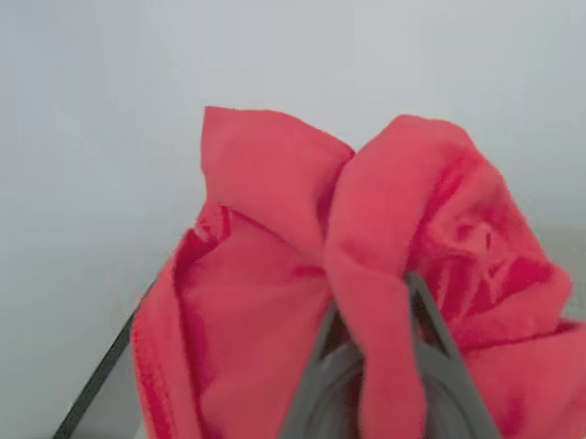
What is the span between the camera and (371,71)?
0.44 metres

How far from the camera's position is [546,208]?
0.45m

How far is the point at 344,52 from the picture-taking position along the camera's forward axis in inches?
17.16

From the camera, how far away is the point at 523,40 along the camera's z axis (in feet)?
1.14

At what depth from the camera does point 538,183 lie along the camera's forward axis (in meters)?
0.43

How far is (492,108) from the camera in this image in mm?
398

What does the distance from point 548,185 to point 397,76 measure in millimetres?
182

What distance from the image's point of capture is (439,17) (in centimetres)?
36.8

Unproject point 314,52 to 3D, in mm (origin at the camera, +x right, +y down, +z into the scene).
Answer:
(20, -160, 452)

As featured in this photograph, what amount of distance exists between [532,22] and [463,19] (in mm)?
54

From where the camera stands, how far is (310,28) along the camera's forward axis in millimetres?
436

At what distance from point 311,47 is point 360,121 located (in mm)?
88

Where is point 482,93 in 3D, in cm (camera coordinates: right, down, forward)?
(16.6, -11.2, 39.5)
